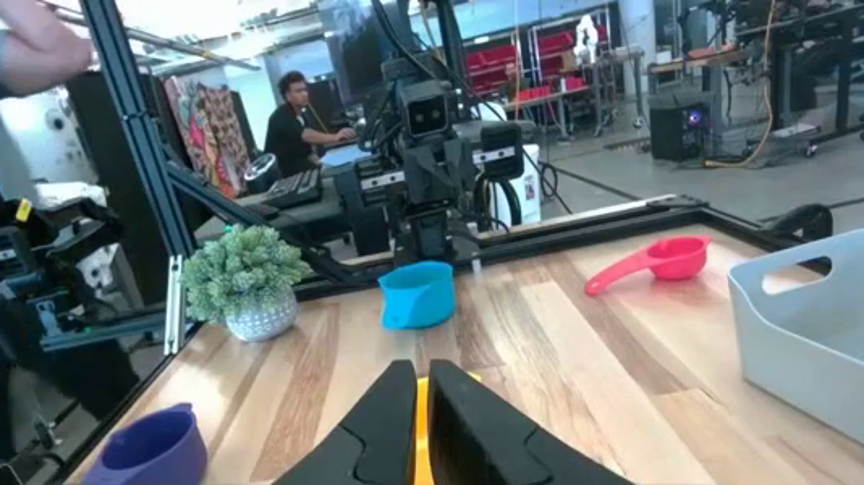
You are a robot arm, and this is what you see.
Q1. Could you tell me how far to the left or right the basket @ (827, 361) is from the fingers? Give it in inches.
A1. Right: 10.2 in.

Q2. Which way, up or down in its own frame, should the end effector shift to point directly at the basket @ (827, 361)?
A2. Down.

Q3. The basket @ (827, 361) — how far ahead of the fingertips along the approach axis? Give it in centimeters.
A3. 17.8 cm.

